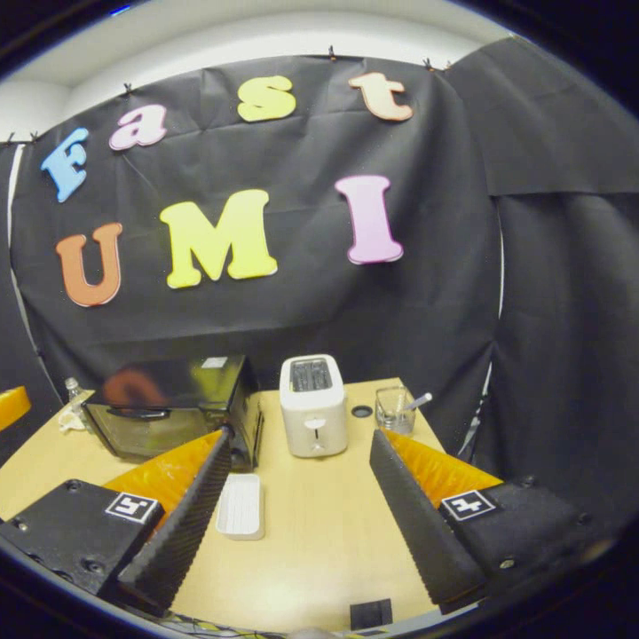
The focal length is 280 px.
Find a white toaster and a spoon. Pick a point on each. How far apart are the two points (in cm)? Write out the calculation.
White toaster: pixel (314, 403), depth ≈ 51.4 cm
Spoon: pixel (424, 399), depth ≈ 49.3 cm
Offset in the image plane ≈ 21.6 cm
Depth offset = 51.4 − 49.3 = 2.1 cm
Distance = √(offset in the image plane² + depth offset²) = √(21.6² + 2.1²) = 21.7 cm
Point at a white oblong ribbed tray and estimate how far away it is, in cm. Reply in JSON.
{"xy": [239, 507], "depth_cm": 41.1}
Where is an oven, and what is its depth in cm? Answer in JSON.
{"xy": [170, 403], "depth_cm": 48.0}
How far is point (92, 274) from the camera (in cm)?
86.1
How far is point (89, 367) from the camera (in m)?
0.948
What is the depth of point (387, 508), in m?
0.382
